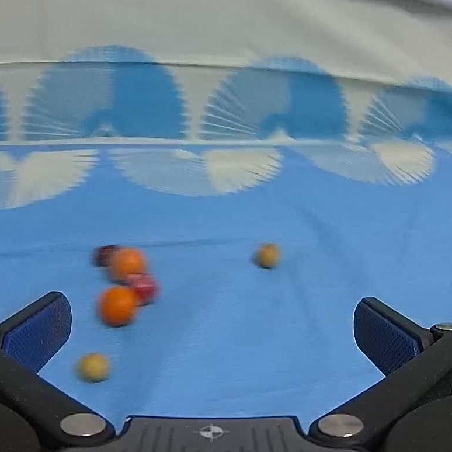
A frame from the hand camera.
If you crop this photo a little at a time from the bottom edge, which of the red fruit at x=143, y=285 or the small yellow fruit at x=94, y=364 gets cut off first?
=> The small yellow fruit
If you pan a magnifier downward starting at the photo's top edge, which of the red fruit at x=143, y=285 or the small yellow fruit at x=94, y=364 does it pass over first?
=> The red fruit
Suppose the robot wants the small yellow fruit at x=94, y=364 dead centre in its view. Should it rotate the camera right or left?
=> Left
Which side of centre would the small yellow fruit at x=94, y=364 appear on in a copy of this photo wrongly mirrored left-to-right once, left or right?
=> Right
